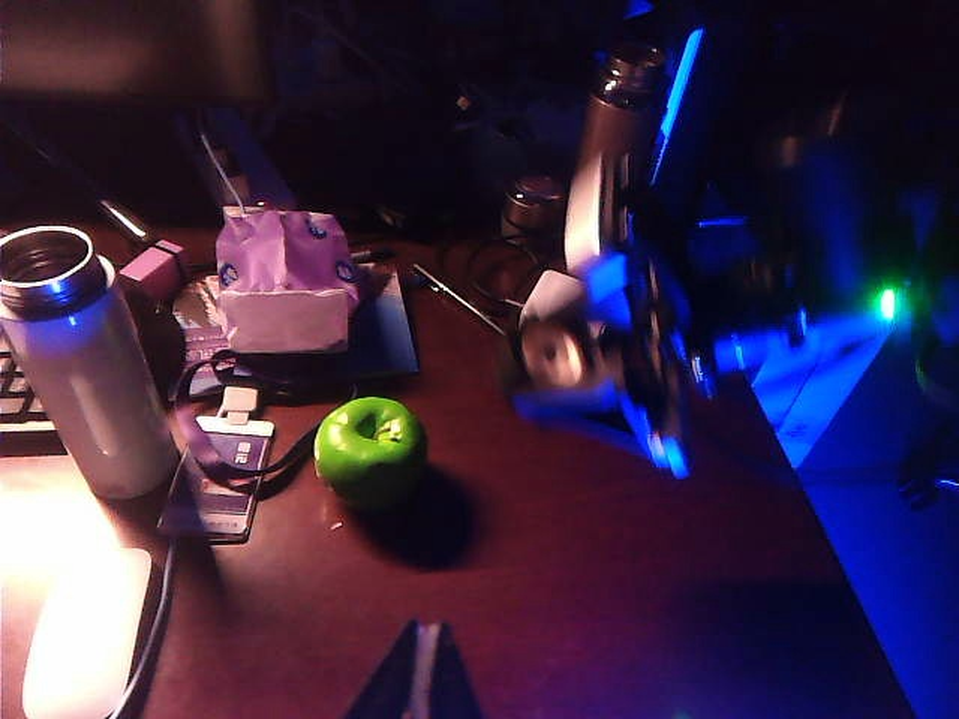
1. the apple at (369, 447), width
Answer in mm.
Close to 76 mm.
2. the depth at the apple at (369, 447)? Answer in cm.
About 47.0 cm.
